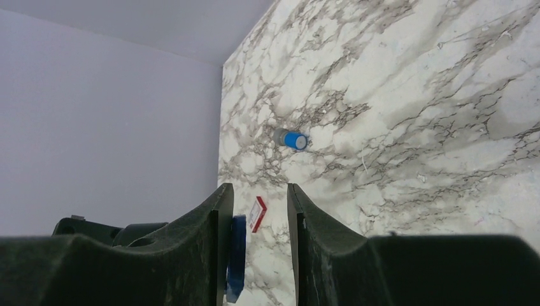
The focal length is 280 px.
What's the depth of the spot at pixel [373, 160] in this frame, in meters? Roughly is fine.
0.36 m
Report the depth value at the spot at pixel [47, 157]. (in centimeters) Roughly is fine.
65 cm
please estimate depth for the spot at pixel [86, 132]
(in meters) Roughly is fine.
0.70 m
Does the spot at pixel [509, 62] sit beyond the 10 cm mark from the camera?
yep
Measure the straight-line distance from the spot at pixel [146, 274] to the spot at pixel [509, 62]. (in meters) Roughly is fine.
0.32 m
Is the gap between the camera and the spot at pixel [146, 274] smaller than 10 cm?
yep
